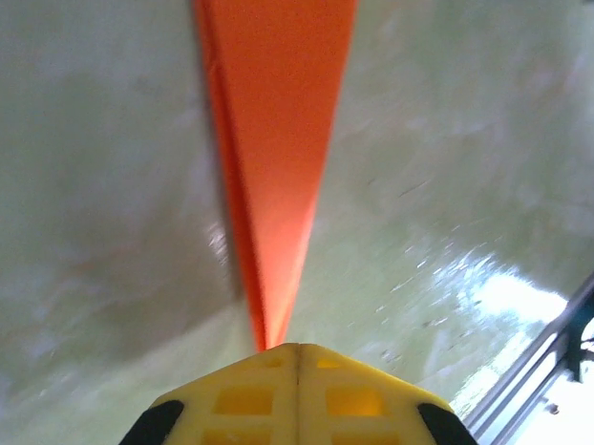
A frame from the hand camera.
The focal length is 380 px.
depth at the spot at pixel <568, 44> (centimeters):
17
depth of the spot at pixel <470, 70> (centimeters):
14
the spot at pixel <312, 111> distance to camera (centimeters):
11
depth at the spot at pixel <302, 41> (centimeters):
10
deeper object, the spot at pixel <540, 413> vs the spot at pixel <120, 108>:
spot at pixel <540, 413>
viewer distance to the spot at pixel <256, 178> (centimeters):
10
